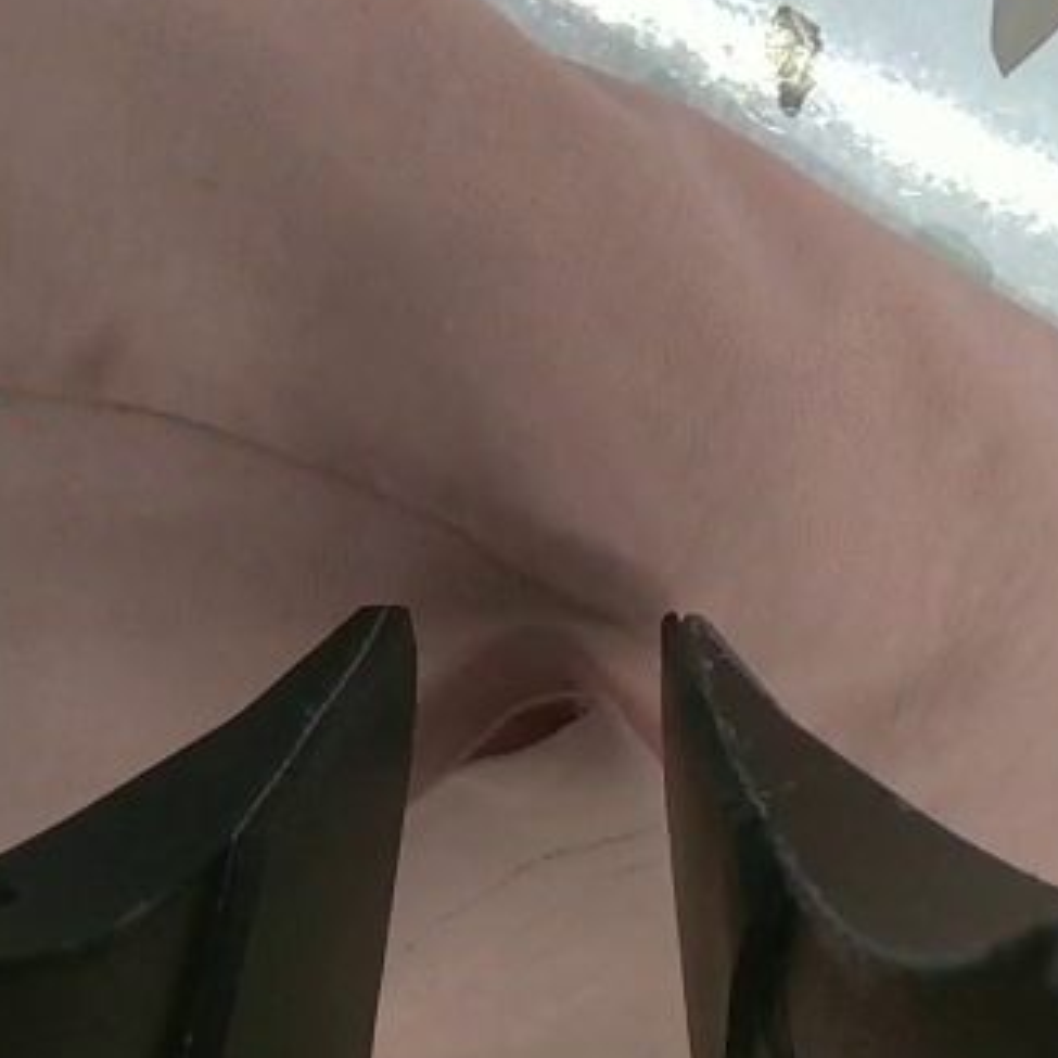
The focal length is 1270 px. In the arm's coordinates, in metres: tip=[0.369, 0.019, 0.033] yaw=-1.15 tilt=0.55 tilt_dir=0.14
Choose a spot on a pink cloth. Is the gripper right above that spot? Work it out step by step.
Pink cloth: at (86, 278)
Going straight down, the gripper lands at: (526, 609)
Error right in the picture ≈ -0.046 m
Error up in the picture ≈ 0.042 m
Picture right, in the arm's axes = (cos(yaw), sin(yaw)) = (cos(-1.15), sin(-1.15)) = (0.408, -0.913)
Picture up, in the arm's axes = (-sin(yaw), cos(yaw)) = (0.913, 0.408)
Move = error right × picture right + error up × picture up = -0.046 × (0.408, -0.913) + 0.042 × (0.913, 0.408) = (0.020, 0.059) m
Target = tip + move = (0.369, 0.019) + (0.020, 0.059) = (0.389, 0.078) m
Length of the move = √(0.020² + 0.059²) = 0.062 m
Lined up (within 0.02 m)? 0.062 ≥ 0.02, so no
